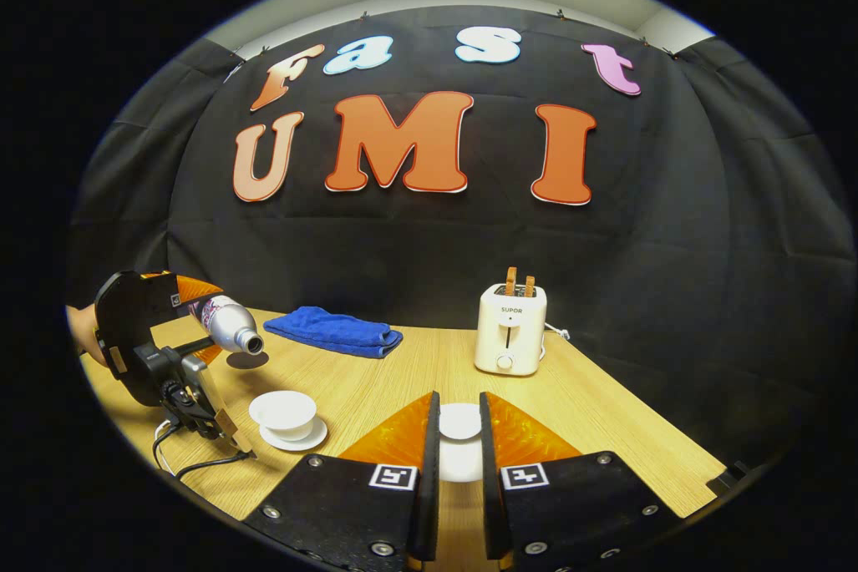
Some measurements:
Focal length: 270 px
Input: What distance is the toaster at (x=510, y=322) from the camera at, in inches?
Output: approximately 17.2 in
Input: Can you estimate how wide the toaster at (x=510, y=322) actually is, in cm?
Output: approximately 11.9 cm
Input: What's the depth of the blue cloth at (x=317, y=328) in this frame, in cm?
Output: approximately 59.9 cm
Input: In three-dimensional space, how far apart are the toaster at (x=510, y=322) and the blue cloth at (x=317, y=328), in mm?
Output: approximately 472 mm
